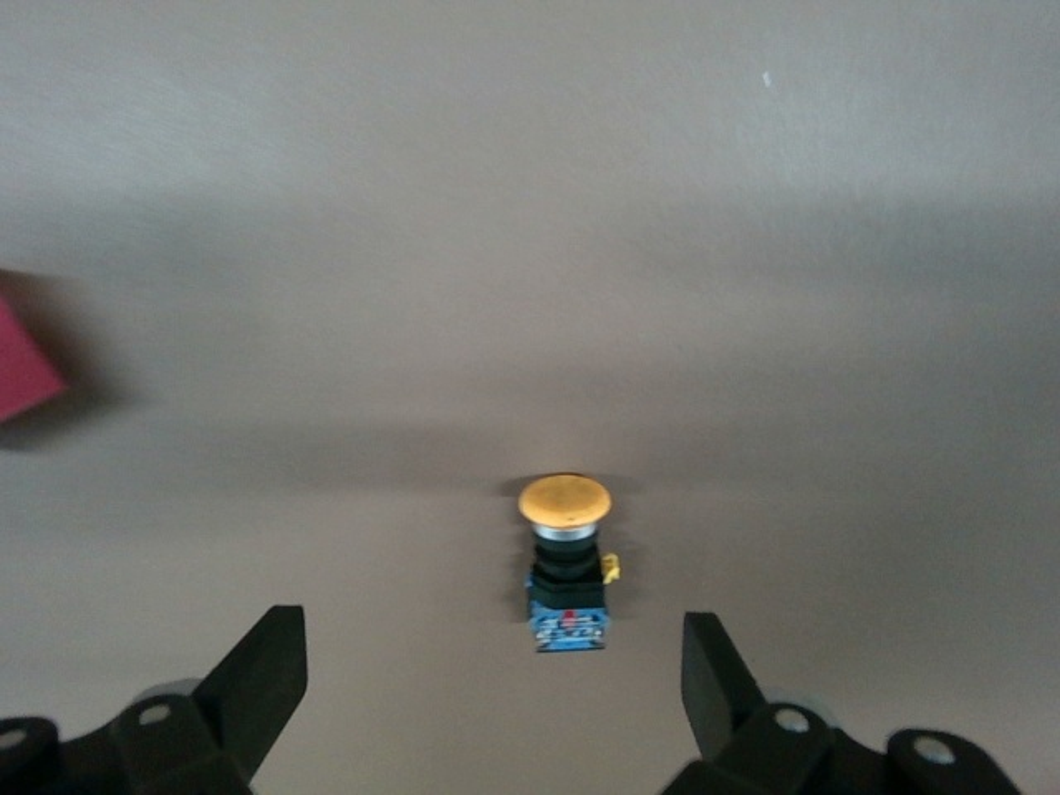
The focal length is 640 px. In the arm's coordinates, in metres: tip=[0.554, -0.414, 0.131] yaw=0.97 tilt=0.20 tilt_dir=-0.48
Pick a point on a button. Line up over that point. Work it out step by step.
Button: pixel (563, 565)
Spot straight below the gripper: (504, 456)
Gap right in the picture ≈ 0.025 m
Gap up in the picture ≈ -0.042 m
Picture right, in the arm's axes = (cos(yaw), sin(yaw)) = (cos(0.97), sin(0.97)) = (0.565, 0.825)
Picture up, in the arm's axes = (-sin(yaw), cos(yaw)) = (-0.825, 0.565)
Move = gap right × picture right + gap up × picture up = 0.025 × (0.565, 0.825) + (-0.042) × (-0.825, 0.565) = (0.049, -0.003) m
New position = tip + move = (0.554, -0.414) + (0.049, -0.003) = (0.603, -0.417) m
Distance to move = √(0.049² + (-0.003)²) = 0.049 m
Lined up before the move (within 0.02 m)? 0.049 ≥ 0.02, so no
